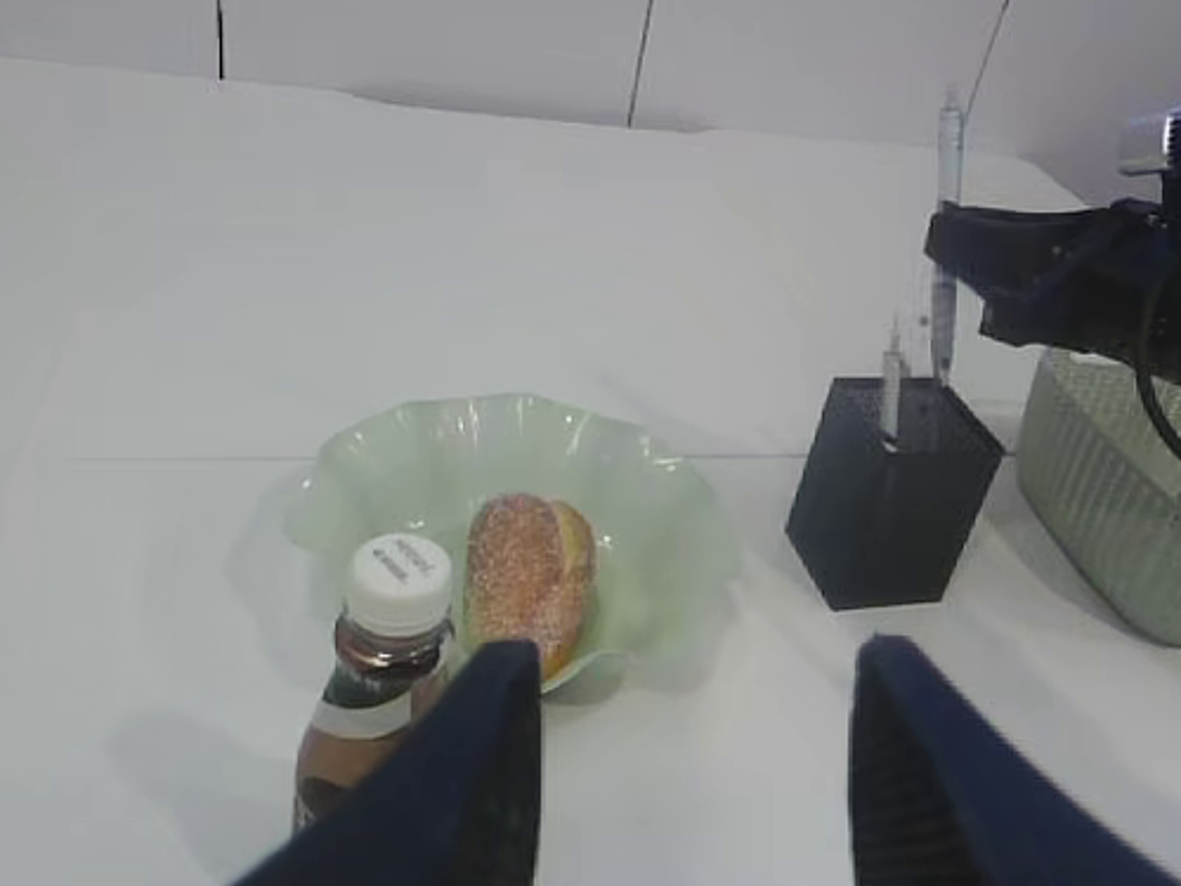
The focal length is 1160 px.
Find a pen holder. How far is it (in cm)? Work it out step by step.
Position in the image: (882, 513)
Opposite edges: (854, 608), (930, 381)
Span in the image = √((930 - 854)² + (608 - 381)²) = 239 px
True span ≈ 13.3 cm
Depth = focal length · true span / span in the image = 1160 · 13.3 / 239 = 64.6 cm
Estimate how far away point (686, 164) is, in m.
1.178
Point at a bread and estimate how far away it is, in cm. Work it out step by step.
Position in the image: (530, 549)
Opposite edges: (466, 583), (591, 590)
Span in the image = √((591 - 466)² + (590 - 583)²) = 125 px
True span ≈ 5.8 cm
Depth = focal length · true span / span in the image = 1160 · 5.8 / 125 = 53.8 cm
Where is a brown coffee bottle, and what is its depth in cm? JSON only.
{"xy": [395, 632], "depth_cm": 35.8}
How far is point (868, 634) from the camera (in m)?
0.631
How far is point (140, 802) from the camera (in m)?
0.464
